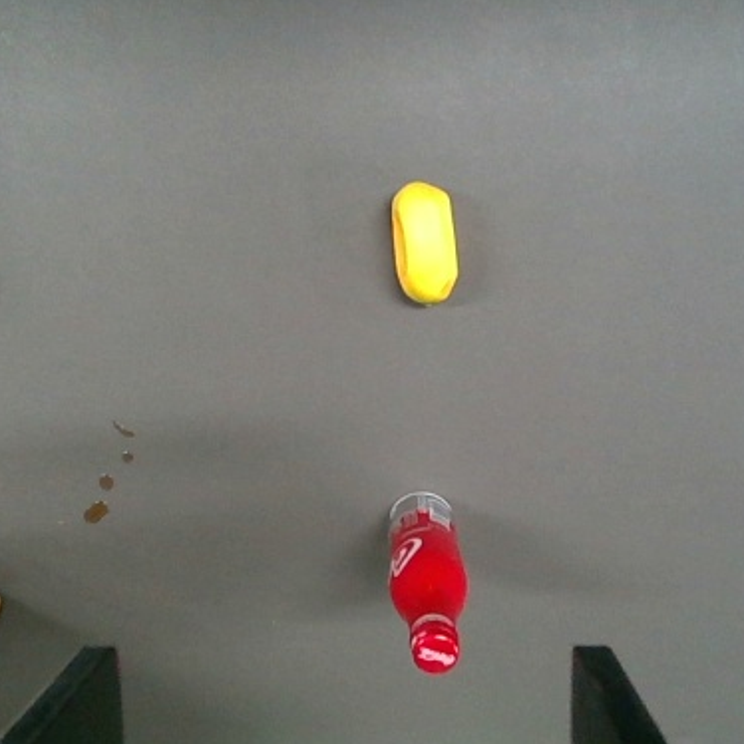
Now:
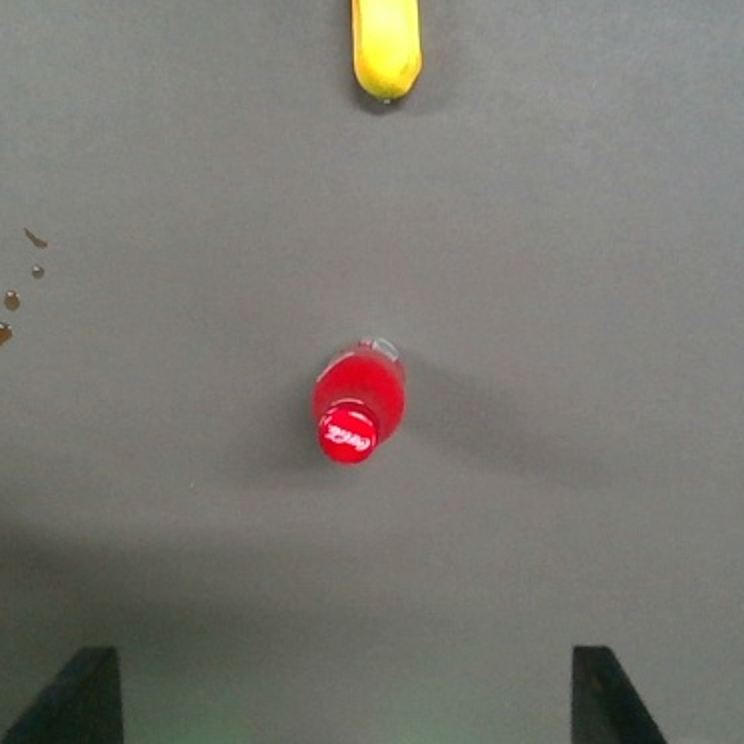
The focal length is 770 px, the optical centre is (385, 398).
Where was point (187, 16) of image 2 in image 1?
[247, 236]
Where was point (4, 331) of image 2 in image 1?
[102, 507]
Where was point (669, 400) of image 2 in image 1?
[681, 528]
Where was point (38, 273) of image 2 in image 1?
[128, 457]
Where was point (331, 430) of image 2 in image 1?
[420, 654]
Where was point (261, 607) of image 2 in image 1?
[338, 716]
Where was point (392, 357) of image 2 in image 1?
[443, 510]
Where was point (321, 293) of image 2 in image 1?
[377, 460]
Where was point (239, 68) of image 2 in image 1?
[295, 277]
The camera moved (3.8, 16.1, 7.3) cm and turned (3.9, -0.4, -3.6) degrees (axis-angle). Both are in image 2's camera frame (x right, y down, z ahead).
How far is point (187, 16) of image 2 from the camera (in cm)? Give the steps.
In image 1: (247, 236)
Lens distortion: small
Corrected for the turn = (247, 236) rotated by (-3.9, 0.4, 3.6) degrees = (263, 282)
Shift in y = 282 - 16 = 266 px
Pixels from centre = 282 - 398 = -116 px
Depth = (focal length * move down - pixels from centre * move ahead) / shift = (770 * 16.1 - (-116) * 7.3) / 266 = (12397 - (-846.8)) / 266 = 13243.8 / 266 = 49.8 cm
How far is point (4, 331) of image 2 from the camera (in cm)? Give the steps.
In image 1: (102, 507)
Lens distortion: small
Corrected for the turn = (102, 507) rotated by (-3.9, 0.4, 3.6) degrees = (97, 543)
Shift in y = 543 - 331 = 212 px
Pixels from centre = 543 - 398 = 145 px
Depth = (focal length * move down - pixels from centre * move ahead) / shift = (770 * 16.1 - 145 * 7.3) / 212 = (12397 - 1058.5) / 212 = 11338.5 / 212 = 53.5 cm
